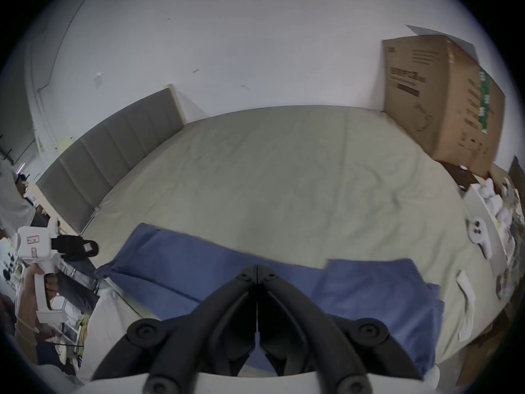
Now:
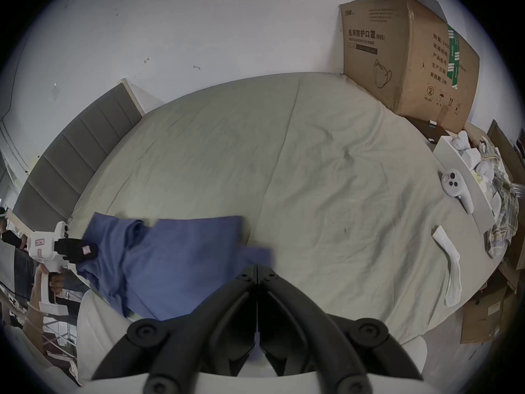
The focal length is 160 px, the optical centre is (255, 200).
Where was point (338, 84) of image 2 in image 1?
[381, 124]
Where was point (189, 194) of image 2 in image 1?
[247, 219]
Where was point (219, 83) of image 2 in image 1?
[265, 106]
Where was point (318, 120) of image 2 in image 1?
[368, 161]
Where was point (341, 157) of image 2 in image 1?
[390, 202]
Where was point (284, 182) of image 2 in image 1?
[342, 221]
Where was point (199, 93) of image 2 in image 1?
[246, 113]
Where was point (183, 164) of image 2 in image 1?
[238, 186]
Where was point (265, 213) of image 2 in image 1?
[325, 249]
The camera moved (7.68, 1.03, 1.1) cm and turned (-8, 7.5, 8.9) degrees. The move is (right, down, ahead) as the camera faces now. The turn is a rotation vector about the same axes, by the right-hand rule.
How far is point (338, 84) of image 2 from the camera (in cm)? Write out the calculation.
Same point in image 1: (381, 124)
Lens distortion: too large to triangulate
Estimated depth ≈ 55.1 cm
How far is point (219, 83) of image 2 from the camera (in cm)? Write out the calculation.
Same point in image 1: (265, 106)
Lens distortion: too large to triangulate
Estimated depth ≈ 84.7 cm
